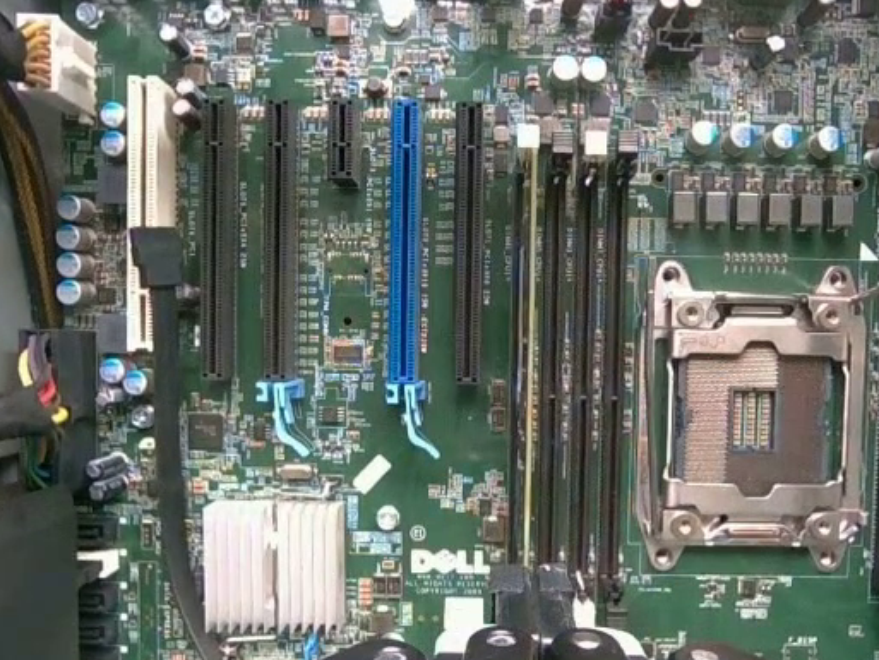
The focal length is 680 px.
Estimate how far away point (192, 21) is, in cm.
22.1
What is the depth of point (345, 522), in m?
0.228
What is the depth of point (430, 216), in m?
0.224
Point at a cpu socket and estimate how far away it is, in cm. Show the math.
Pixel: (751, 378)
Edge pixels: (750, 545), (753, 293)
Size in the image = √((753 - 750)² + (545 - 293)²) = 252 px
Physical size ≈ 8.4 cm
Distance = focal length · physical size / size in the image = 680 · 8.4 / 252 = 22.7 cm
